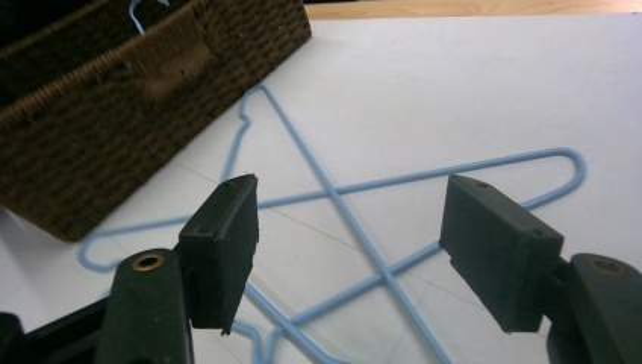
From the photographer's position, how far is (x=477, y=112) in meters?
0.258

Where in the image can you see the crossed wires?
[356, 228]

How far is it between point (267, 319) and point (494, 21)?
351 mm

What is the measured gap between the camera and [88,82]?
269 mm

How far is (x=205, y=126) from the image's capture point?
0.366m

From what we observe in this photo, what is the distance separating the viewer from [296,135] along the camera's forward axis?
30.9cm

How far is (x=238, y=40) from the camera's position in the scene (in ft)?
1.194

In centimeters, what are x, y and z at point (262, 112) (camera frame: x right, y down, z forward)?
(-6.2, -7.4, 35.5)

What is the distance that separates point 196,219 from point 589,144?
243 mm

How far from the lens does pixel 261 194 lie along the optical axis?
0.273 m

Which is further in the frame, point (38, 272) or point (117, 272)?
point (38, 272)

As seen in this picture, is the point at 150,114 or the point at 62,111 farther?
the point at 150,114

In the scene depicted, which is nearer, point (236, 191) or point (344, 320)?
point (236, 191)

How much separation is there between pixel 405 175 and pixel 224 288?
0.188 meters

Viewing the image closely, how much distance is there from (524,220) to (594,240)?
141 mm

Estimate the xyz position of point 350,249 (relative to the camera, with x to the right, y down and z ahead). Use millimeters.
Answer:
(20, 44, 213)

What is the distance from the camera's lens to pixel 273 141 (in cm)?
31.6

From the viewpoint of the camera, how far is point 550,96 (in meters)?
0.246
